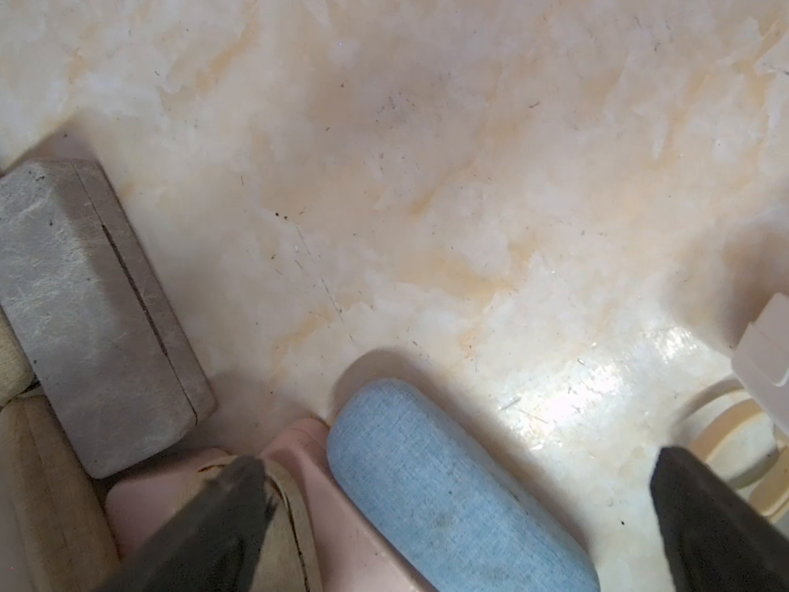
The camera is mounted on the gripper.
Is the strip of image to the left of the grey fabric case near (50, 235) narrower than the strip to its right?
yes
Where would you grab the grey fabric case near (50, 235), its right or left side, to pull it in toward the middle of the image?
right
